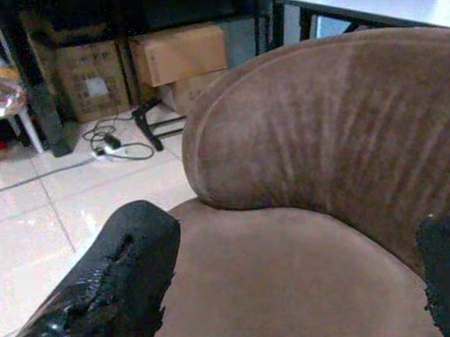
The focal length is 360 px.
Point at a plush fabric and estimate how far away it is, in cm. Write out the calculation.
Pixel: (379, 129)
Opposite edges: (370, 30), (370, 236)
Apparent size = 236 − 30 = 206 px
True size ≈ 39.8 cm
Depth = focal length × true size / apparent size = 360 × 39.8 / 206 = 69.6 cm
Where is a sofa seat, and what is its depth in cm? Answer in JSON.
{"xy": [292, 314], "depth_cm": 54.2}
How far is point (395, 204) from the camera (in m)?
0.641
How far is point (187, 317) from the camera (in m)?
0.537
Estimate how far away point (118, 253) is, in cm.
7.2
